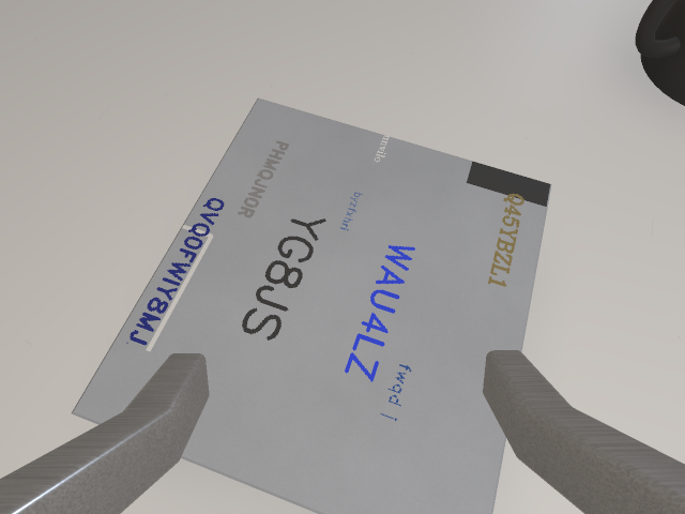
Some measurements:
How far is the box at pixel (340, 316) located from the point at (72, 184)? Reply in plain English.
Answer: Roughly 7.3 inches.
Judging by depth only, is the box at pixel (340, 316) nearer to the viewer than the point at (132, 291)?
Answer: Yep
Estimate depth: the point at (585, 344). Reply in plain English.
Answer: 8.9 inches from the camera.
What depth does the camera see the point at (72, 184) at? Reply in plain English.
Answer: Somewhere near 10.1 inches.
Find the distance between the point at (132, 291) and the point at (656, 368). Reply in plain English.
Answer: About 10.2 inches, straight-line.
